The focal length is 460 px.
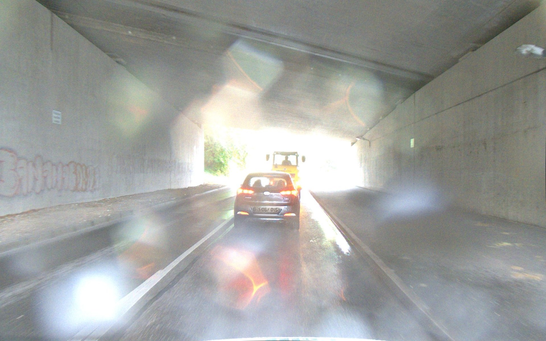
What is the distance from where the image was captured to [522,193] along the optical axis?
1269cm

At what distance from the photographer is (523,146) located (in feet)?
41.4

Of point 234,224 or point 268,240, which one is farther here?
point 234,224

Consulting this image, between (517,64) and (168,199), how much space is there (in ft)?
48.8

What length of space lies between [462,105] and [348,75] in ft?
25.4

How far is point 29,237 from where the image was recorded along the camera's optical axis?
921 centimetres

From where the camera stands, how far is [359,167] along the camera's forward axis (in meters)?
42.5

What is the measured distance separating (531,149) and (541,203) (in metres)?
1.39

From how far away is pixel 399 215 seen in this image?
48.8 feet

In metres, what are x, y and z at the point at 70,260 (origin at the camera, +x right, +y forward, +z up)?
(-3.39, 7.50, -1.45)

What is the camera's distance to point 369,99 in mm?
27566

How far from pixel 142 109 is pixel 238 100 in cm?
748

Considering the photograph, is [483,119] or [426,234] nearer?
[426,234]

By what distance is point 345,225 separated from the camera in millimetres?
12225

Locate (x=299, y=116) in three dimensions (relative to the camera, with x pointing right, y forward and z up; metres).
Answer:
(1.64, 34.34, 3.65)

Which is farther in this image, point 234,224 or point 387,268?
point 234,224

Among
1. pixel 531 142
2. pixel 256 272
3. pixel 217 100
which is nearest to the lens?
pixel 256 272

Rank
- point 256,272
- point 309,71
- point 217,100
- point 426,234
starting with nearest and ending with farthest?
1. point 426,234
2. point 256,272
3. point 309,71
4. point 217,100

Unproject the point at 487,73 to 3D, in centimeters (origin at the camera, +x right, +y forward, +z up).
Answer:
(685, 1495, 294)

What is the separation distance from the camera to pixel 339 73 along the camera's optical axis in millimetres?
23538

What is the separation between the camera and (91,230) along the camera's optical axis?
11301 mm

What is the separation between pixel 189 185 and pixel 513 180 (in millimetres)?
25045

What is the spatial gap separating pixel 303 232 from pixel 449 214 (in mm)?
5913
